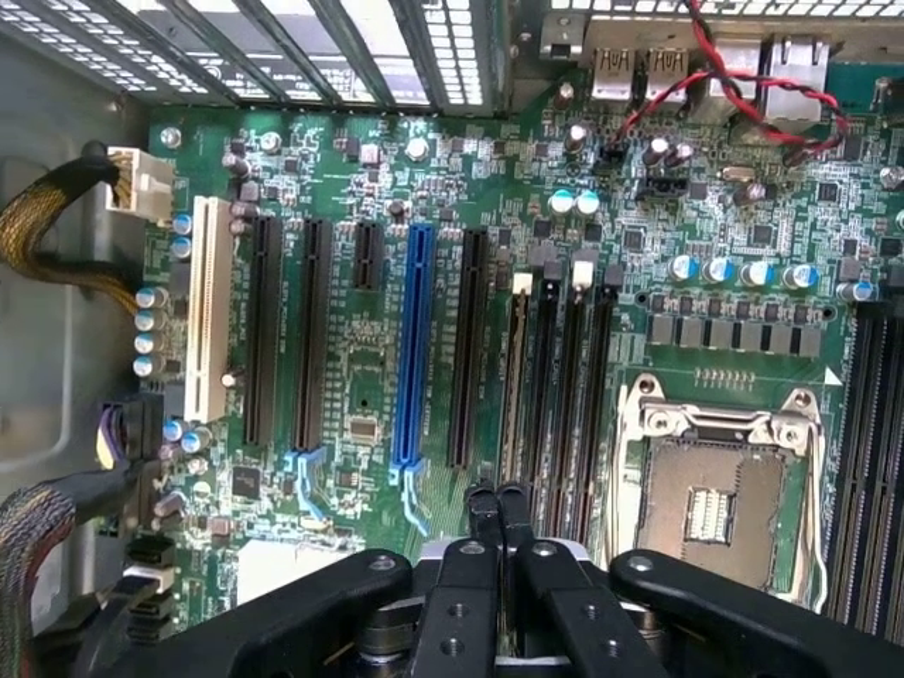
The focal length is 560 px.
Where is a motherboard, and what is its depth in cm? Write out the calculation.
Location: (400, 311)
Edges: (137, 358), (853, 338)
Size in the image = √((853 − 137)² + (358 − 338)²) = 716 px
Real size ≈ 27.1 cm
Distance = focal length × real size ÷ size in the image = 560 × 27.1 ÷ 716 = 21.2 cm
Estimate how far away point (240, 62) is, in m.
0.179
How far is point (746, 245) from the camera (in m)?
0.201
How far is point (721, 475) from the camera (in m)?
0.205
